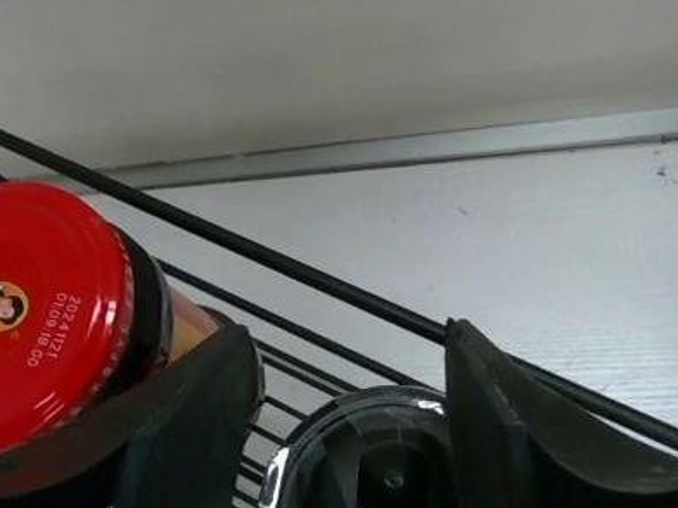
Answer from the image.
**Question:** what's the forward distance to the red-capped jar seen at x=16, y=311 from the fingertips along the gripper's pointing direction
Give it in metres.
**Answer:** 0.007 m

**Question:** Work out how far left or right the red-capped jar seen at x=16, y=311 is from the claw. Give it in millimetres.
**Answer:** 75 mm to the left

